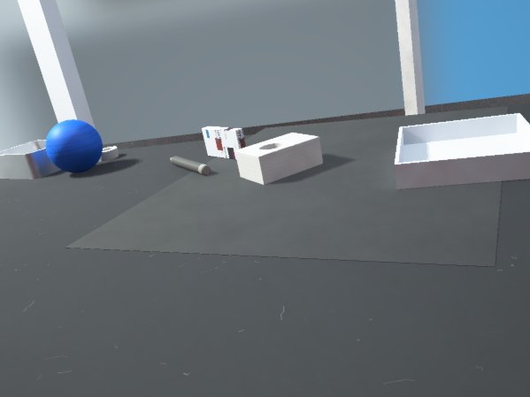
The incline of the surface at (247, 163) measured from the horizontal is 90 deg.
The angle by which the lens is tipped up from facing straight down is 71 deg.
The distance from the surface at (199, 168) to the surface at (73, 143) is 18.8 centimeters.
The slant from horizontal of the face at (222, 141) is 90 deg.
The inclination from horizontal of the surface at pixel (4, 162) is 90 deg.
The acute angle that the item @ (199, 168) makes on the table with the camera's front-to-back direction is 29 deg.
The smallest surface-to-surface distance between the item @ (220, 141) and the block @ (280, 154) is 5.4 centimeters.
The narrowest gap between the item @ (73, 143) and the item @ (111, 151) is 1.4 centimeters.
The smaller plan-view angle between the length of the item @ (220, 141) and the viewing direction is 36 deg.
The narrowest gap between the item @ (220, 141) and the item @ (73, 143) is 14.1 centimeters.
